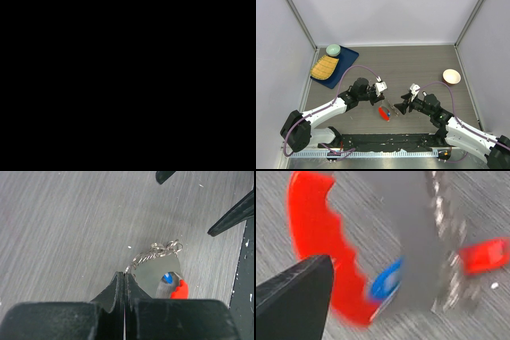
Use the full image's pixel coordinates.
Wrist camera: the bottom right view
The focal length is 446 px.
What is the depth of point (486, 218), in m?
0.330
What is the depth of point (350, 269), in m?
0.251
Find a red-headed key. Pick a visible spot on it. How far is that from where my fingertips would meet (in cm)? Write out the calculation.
Where the fingertips would meet: pixel (438, 271), depth: about 14.9 cm
Red-headed key: pixel (485, 256), depth: about 30.5 cm
Ahead = object depth - fingertip depth = 30.5 - 14.9 = 15.6 cm
Right of the fingertips: about 2.9 cm
Down from the fingertips: about 0.8 cm
Straight-line distance = sqrt(ahead^2 + right^2 + down^2) = sqrt(15.6^2 + 2.9^2 + 0.8^2) = 15.9 cm
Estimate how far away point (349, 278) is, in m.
0.252
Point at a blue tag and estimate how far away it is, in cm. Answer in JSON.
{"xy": [385, 282], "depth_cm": 27.0}
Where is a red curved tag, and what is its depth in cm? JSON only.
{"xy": [310, 231], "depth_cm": 22.5}
